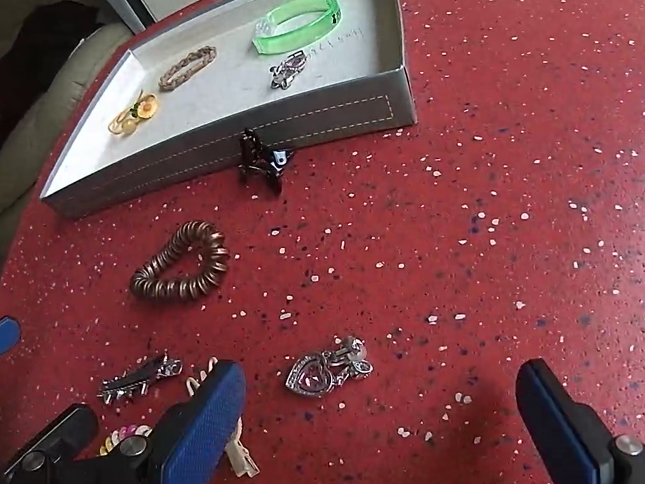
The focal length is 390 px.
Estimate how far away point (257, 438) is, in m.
0.14
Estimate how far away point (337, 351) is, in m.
0.14
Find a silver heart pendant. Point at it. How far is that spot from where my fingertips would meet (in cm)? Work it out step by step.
Where the fingertips would meet: at (381, 369), depth ≈ 12.9 cm
Silver heart pendant: at (325, 371), depth ≈ 14.1 cm
Forward = object depth − fingertip depth = 14.1 − 12.9 = 1.2 cm
Right of the fingertips ≈ -2.1 cm
Down from the fingertips ≈ 0.4 cm
Distance = √(forward² + right² + down²) = √(1.2² + (-2.1)² + 0.4²) = 2.5 cm
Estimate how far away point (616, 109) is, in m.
0.17
